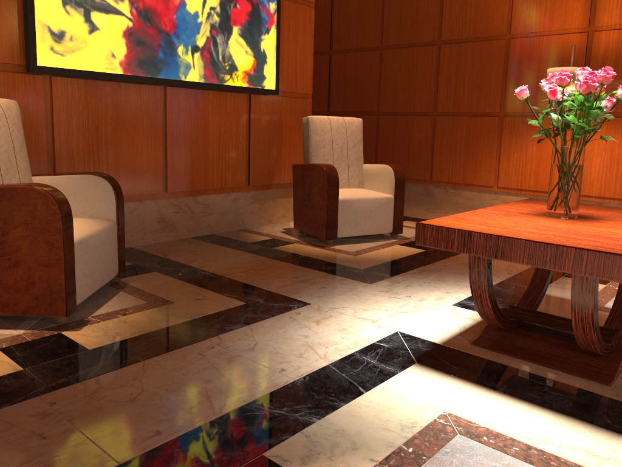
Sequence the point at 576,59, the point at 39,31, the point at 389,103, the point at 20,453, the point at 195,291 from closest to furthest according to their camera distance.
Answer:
the point at 20,453 → the point at 195,291 → the point at 39,31 → the point at 576,59 → the point at 389,103

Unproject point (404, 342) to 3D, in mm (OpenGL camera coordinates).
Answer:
(389, -541, -2229)

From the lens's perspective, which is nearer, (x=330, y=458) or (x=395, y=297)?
(x=330, y=458)

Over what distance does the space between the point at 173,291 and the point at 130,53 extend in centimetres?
166

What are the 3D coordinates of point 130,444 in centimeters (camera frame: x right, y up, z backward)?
(-49, -63, -146)

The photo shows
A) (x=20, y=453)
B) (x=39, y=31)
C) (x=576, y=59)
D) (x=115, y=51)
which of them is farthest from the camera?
(x=576, y=59)

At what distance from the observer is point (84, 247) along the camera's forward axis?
7.96 feet

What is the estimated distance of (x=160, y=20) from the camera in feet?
11.9

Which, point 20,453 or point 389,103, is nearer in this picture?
point 20,453

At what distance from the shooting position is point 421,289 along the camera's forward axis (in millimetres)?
2974

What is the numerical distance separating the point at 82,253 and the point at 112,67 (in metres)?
1.51

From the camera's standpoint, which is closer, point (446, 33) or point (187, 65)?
point (187, 65)

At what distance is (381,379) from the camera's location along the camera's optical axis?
1.89 metres

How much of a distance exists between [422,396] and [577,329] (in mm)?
588

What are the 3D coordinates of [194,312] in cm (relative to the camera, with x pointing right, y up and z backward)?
(-54, -47, -250)

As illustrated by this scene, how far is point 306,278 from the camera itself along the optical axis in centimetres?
314

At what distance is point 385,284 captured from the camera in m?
3.05

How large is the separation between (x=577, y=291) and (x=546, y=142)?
4135mm

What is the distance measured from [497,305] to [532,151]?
3.97 meters

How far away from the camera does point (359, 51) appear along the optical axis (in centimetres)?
692

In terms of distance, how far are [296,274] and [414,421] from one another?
1.65 metres

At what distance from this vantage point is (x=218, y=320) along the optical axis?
7.90ft

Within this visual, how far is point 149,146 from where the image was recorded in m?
3.76
